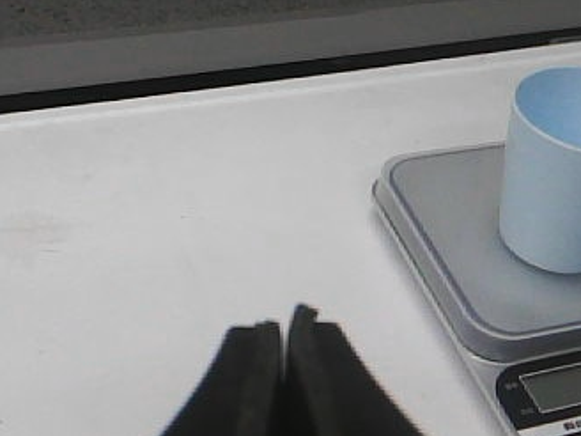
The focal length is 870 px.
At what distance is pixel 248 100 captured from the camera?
2.019 ft

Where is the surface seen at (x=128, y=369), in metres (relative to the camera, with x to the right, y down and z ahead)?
(-0.079, 0.073, 0.425)

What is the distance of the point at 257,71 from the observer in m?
0.64

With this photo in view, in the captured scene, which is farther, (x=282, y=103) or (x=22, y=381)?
(x=282, y=103)

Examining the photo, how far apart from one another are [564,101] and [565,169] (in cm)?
6.5

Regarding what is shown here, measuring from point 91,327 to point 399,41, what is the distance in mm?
339

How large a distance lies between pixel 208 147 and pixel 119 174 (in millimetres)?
62

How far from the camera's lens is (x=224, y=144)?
57.1cm

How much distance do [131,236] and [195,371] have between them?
107 millimetres

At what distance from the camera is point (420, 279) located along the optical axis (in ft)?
1.51

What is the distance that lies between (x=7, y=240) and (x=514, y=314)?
0.28 meters

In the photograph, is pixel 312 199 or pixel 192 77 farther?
pixel 192 77

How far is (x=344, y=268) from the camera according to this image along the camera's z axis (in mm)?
487

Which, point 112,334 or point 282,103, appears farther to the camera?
point 282,103

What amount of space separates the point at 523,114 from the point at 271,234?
160 mm

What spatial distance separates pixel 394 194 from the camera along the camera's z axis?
484mm

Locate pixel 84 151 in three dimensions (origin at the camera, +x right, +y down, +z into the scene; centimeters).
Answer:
(-13.3, -4.3, 55.9)

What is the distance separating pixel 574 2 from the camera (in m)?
0.69

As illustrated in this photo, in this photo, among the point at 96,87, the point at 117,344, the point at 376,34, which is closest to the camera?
the point at 117,344

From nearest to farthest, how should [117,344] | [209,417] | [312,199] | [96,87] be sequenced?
[209,417] → [117,344] → [312,199] → [96,87]

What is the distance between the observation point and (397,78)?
0.65m

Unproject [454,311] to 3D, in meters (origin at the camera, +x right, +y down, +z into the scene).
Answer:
(0.079, 0.045, 0.424)

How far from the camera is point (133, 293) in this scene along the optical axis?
46.4 cm
